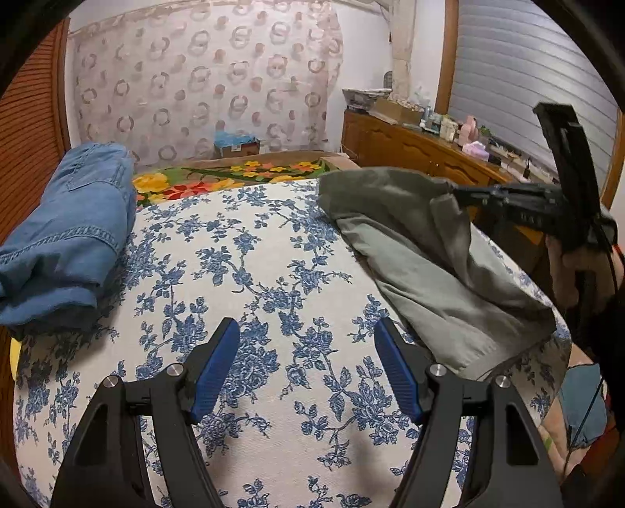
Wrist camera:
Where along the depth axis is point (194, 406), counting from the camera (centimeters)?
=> 6.0 centimeters
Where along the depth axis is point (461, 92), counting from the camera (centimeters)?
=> 122.3 centimeters
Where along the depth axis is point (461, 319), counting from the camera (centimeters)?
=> 19.3 centimeters
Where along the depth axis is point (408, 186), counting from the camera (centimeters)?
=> 25.9 centimeters
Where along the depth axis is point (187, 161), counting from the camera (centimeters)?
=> 171.3 centimeters
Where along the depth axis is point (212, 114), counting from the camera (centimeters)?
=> 155.3 centimeters
